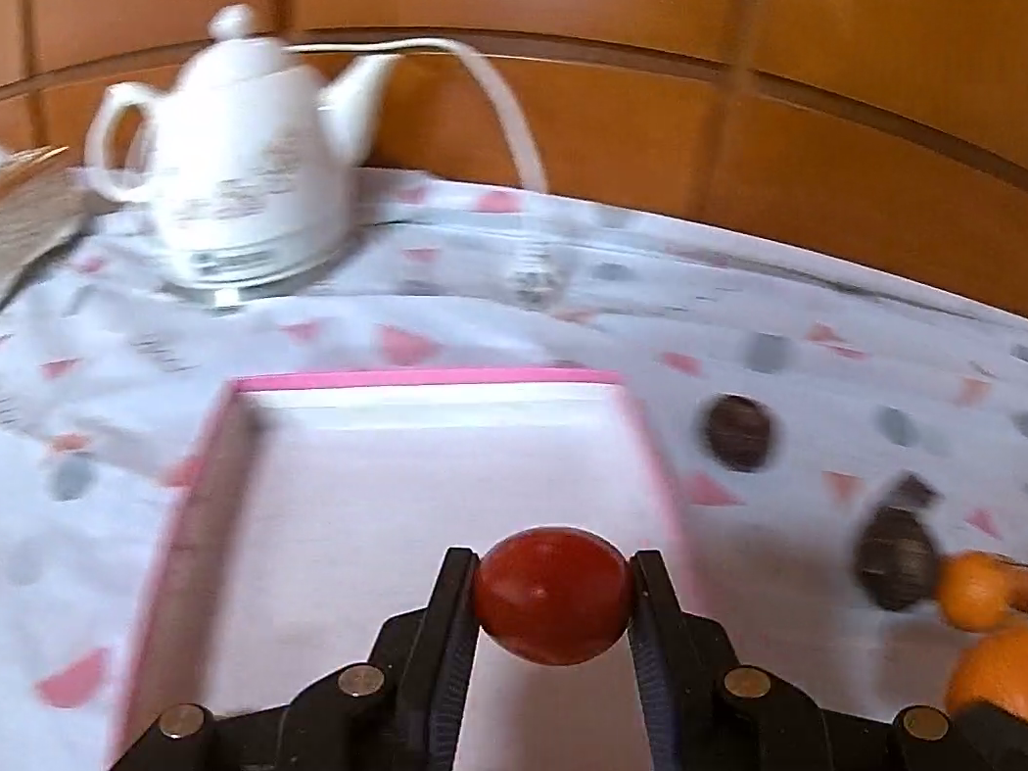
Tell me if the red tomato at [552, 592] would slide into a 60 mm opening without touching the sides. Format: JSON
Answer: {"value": true}
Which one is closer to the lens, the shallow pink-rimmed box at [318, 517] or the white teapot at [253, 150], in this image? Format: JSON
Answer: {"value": "shallow pink-rimmed box"}
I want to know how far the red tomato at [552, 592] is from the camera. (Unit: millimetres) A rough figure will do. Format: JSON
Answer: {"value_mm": 104}
